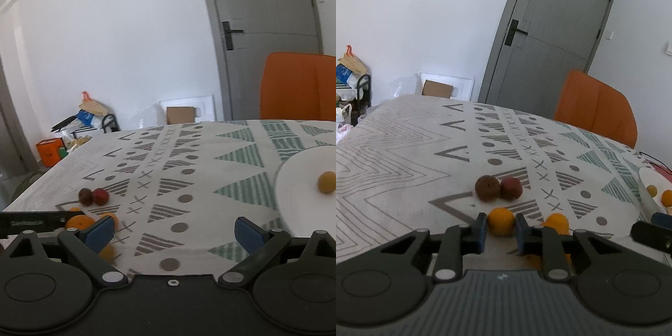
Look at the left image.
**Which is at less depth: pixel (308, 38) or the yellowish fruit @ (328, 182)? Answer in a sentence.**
In this photo, of pixel (308, 38) and the yellowish fruit @ (328, 182), the one closer to the camera is the yellowish fruit @ (328, 182).

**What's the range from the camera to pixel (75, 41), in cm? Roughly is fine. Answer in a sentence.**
Seen from the camera, pixel (75, 41) lies at a depth of 156 cm.

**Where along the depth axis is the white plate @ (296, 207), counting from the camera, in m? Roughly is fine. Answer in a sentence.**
The distance between the lens and the white plate @ (296, 207) is 0.17 m.

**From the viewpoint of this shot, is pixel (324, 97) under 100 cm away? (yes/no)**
yes

